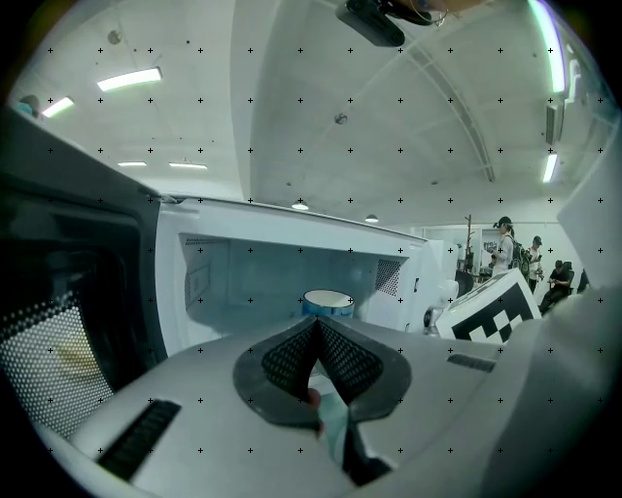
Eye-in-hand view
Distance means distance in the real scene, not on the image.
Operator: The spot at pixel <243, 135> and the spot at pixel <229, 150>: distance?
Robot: ~293 cm
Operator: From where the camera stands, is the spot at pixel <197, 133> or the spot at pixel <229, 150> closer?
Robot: the spot at pixel <197, 133>
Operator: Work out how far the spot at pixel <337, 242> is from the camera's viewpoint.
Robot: ~15 cm
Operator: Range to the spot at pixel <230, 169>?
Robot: ~392 cm
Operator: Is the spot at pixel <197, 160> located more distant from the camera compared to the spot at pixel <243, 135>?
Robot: yes
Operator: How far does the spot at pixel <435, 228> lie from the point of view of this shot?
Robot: ~484 cm
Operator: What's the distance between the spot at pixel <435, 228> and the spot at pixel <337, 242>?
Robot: ~689 cm
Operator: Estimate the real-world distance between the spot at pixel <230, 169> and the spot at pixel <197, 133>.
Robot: ~148 cm
